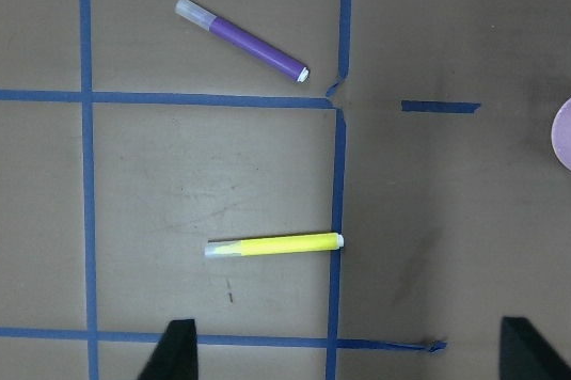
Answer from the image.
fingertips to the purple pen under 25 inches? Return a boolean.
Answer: true
